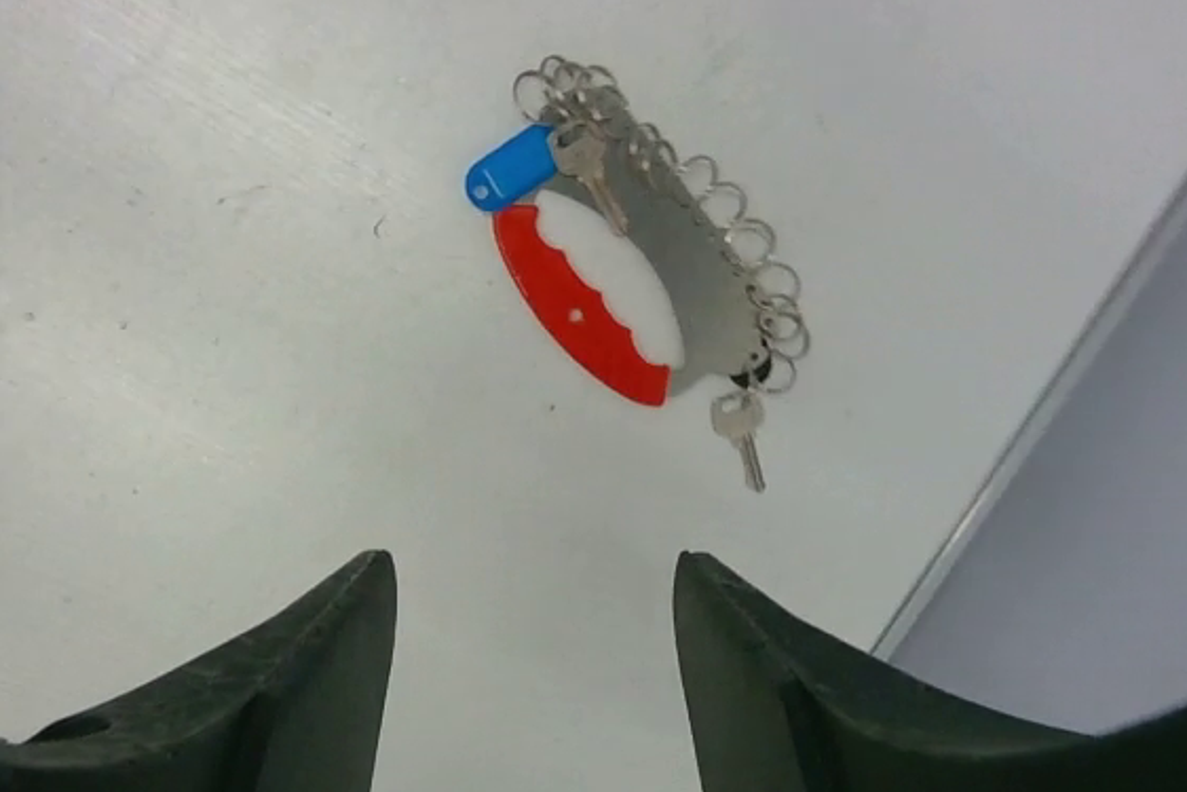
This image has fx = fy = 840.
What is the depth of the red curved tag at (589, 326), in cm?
38.8
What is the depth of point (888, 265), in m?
0.399
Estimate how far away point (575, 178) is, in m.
0.369
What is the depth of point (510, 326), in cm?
38.1
